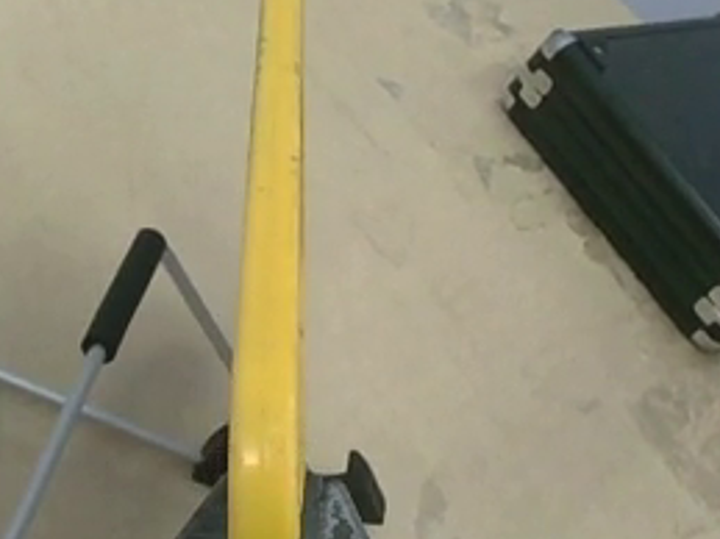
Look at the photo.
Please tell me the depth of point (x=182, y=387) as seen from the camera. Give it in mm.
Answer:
432 mm.
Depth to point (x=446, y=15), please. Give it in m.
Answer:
0.731 m.
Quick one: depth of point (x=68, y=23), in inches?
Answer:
21.1 in.
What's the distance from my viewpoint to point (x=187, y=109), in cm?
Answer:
53.8 cm.
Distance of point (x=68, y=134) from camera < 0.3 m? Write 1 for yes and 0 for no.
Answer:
0
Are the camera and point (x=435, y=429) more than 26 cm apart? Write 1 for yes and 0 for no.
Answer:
1
